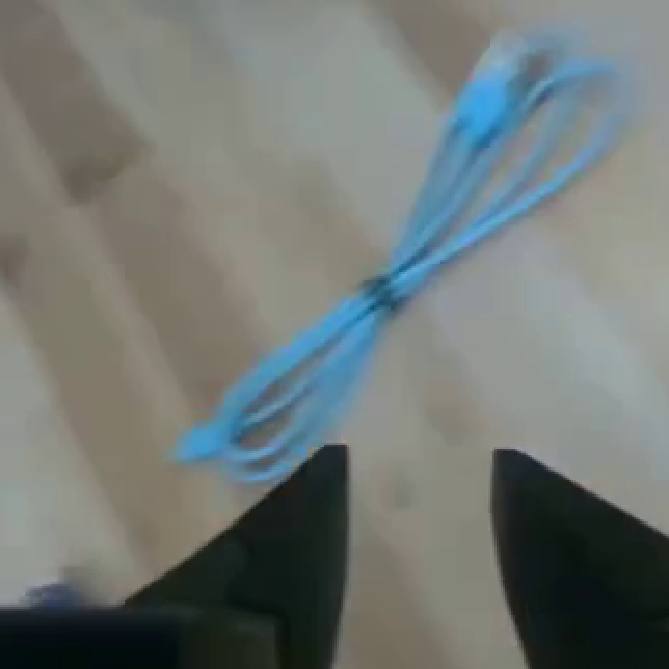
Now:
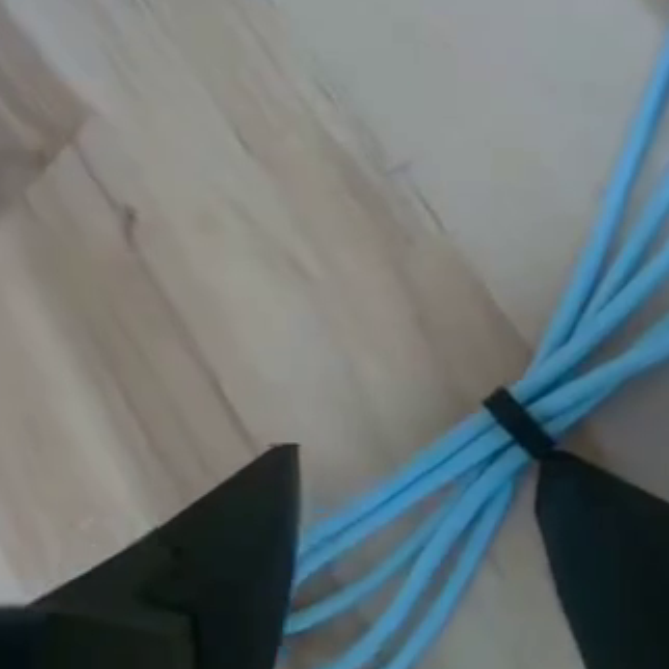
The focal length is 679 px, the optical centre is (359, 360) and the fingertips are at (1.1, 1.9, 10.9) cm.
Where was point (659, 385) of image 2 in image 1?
[449, 268]
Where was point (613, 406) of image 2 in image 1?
[433, 279]
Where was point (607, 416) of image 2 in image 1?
[425, 286]
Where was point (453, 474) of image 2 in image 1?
[343, 324]
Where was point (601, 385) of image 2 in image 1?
[425, 269]
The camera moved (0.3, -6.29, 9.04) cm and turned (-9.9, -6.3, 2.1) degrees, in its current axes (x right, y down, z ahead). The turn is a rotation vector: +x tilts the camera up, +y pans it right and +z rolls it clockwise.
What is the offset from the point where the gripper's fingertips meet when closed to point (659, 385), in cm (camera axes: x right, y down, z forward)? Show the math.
Same point in image 1: (449, 268)
Lens distortion: small
With the camera's turn undone = (449, 268) rotated by (9.9, 6.3, -2.1) degrees = (526, 136)
Shift in y = 136 - 385 = -249 px
Pixels from centre = 136 - 360 = -224 px
Depth = (focal length * move down - pixels from centre * move ahead) / shift = (679 * (-6.29) - (-224) * 9.04) / (-249) = (-4270.91 - (-2024.96)) / (-249) = -2245.95 / (-249) = 9.0 cm
Right of the camera = (x - centre x) * depth / focal length = (659 - 359) * 9.0 / 679 = 4.0 cm
Down from the camera = (y - centre y) * depth / focal length = (385 - 360) * 9.0 / 679 = 0.3 cm
From the fingertips = (right, down, depth) - fingertips = (4.0, 0.3, 9.0) - (1.1, 1.9, 10.9) = (2.9, -1.6, -1.9) cm
Would closing now pinch that exact spot? no
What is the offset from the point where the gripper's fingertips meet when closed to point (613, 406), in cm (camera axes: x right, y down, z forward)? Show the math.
Same point in image 1: (433, 279)
Lens distortion: small
With the camera's turn undone = (433, 279) rotated by (9.9, 6.3, -2.1) degrees = (509, 149)
Shift in y = 149 - 406 = -257 px
Pixels from centre = 149 - 360 = -211 px
Depth = (focal length * move down - pixels from centre * move ahead) / shift = (679 * (-6.29) - (-211) * 9.04) / (-257) = (-4270.91 - (-1907.44)) / (-257) = -2363.47 / (-257) = 9.2 cm
Right of the camera = (x - centre x) * depth / focal length = (613 - 359) * 9.2 / 679 = 3.4 cm
Down from the camera = (y - centre y) * depth / focal length = (406 - 360) * 9.2 / 679 = 0.6 cm
From the fingertips = (right, down, depth) - fingertips = (3.4, 0.6, 9.2) - (1.1, 1.9, 10.9) = (2.3, -1.3, -1.7) cm
Would closing now pinch that exact spot? maybe
